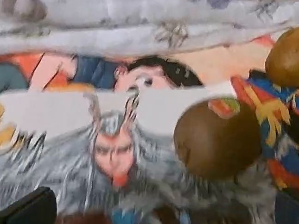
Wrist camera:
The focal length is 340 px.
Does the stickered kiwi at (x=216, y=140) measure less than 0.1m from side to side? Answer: Yes
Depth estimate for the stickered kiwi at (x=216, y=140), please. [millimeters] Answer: Estimated at 216mm.
